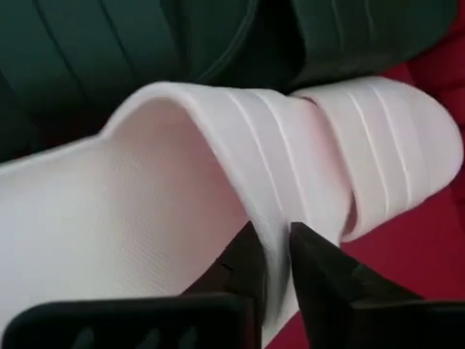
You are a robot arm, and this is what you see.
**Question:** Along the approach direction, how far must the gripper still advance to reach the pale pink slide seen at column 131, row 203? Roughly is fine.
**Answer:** 2 centimeters

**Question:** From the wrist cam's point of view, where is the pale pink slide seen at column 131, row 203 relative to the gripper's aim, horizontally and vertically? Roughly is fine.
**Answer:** Left by 6 centimeters, up by 0 centimeters

